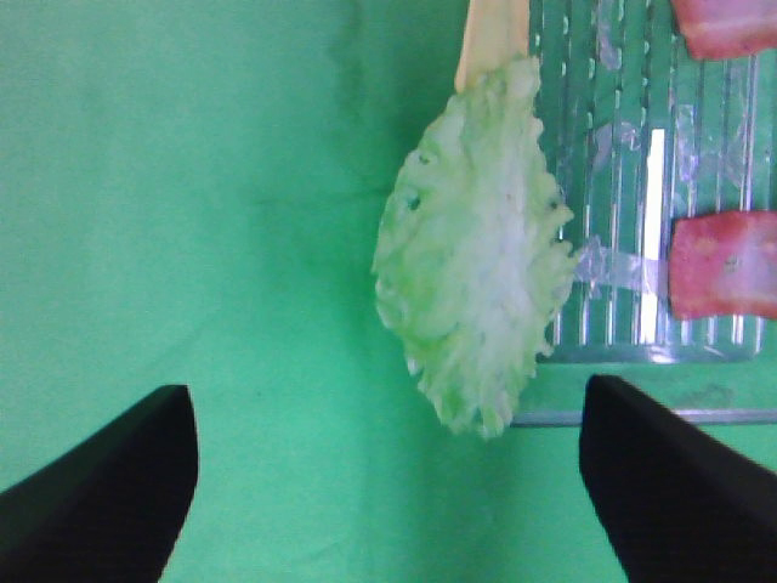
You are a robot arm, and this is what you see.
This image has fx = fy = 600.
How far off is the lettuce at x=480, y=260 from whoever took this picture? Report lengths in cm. 18.7 centimeters
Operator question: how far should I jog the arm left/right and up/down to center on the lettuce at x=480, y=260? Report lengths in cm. Right by 3.0 centimeters / up by 0.7 centimeters
